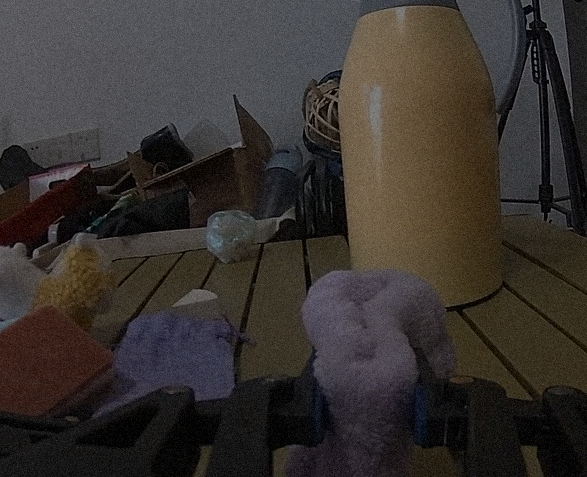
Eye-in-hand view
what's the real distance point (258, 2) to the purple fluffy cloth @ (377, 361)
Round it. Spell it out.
one hundred twenty-four centimetres
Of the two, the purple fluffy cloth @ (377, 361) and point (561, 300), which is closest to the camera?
the purple fluffy cloth @ (377, 361)
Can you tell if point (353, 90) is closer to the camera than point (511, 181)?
yes
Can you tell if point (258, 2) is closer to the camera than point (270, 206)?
no
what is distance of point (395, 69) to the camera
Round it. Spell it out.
thirty-four centimetres
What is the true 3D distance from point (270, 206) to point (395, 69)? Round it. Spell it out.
forty-nine centimetres
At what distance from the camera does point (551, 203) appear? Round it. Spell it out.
ninety-nine centimetres
